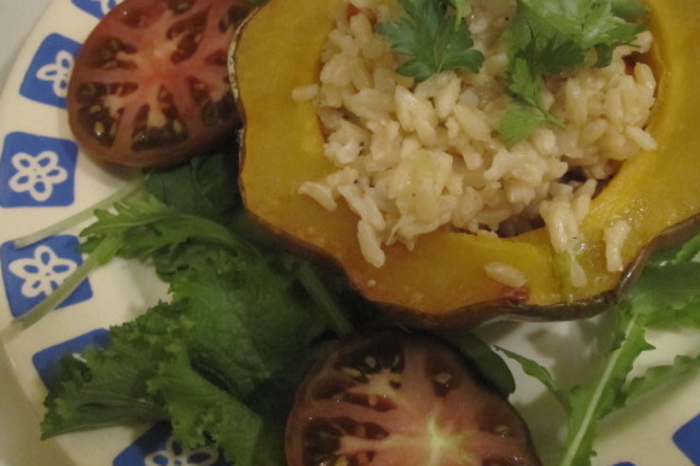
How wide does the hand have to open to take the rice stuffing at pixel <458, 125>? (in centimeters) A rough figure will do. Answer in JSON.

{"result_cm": 7}

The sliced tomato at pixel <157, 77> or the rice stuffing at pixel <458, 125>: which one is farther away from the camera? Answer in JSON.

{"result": "sliced tomato"}

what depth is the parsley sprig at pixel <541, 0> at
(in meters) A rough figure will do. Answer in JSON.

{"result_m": 0.26}

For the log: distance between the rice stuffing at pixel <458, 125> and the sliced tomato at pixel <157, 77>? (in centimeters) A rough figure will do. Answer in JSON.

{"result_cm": 10}

